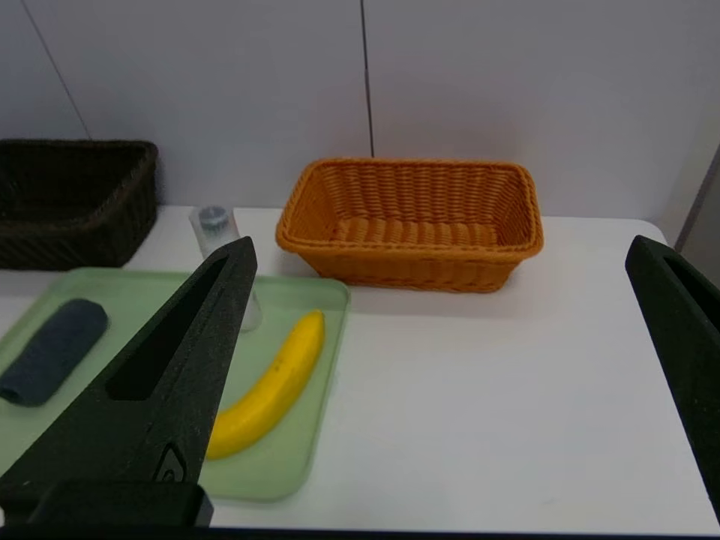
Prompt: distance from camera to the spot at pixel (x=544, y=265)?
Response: About 58.5 centimeters

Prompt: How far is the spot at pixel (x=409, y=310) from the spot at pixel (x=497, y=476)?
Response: About 20.6 centimeters

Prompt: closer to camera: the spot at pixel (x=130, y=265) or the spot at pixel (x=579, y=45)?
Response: The spot at pixel (x=579, y=45)

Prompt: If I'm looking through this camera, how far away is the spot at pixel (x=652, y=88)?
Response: About 53.5 centimeters

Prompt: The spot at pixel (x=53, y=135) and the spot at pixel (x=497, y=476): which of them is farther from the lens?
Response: The spot at pixel (x=53, y=135)

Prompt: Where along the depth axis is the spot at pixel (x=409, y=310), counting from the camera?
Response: About 54.8 centimeters

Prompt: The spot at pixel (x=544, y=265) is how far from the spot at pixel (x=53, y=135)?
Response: About 69.9 centimeters

